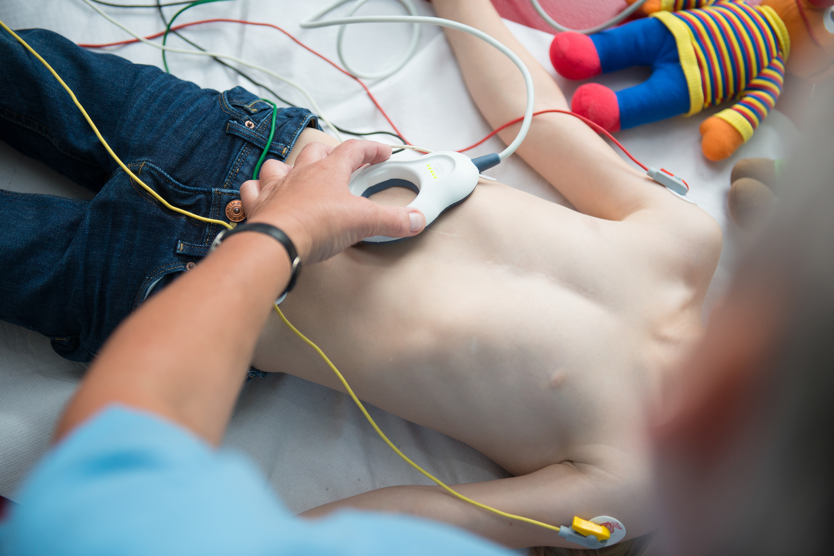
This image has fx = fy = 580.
> Work out how far the yellow lead wire at pixel x=394, y=447 is from the camera's viewpoint. Tell me briefly.
Looks like 41.8 cm.
> What depth does the camera see the red toy foot at pixel x=574, y=56 at? Tell me briefly.
About 55.9 cm.
> How broad is the red toy foot at pixel x=574, y=56? Tell me briefly.
Around 4.7 cm, I'd say.
